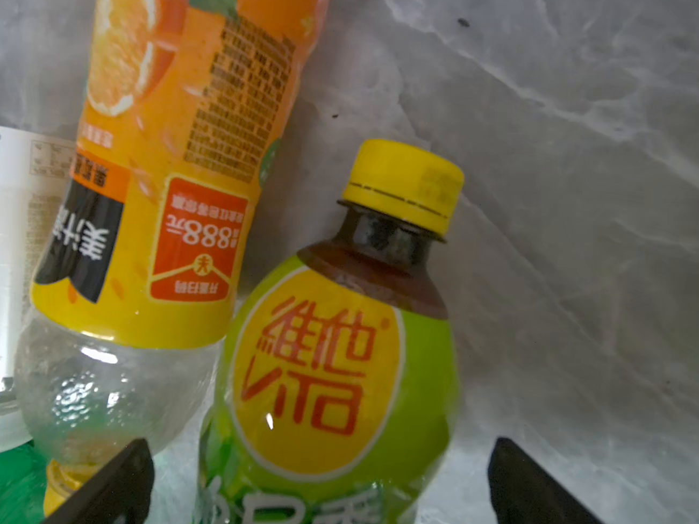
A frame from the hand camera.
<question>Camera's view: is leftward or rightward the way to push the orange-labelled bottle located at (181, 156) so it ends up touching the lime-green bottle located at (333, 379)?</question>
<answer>rightward</answer>
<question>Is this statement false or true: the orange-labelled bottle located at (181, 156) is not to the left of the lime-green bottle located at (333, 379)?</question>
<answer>false</answer>
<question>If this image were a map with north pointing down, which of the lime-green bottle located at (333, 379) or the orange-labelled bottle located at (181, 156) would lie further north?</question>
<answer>the lime-green bottle</answer>
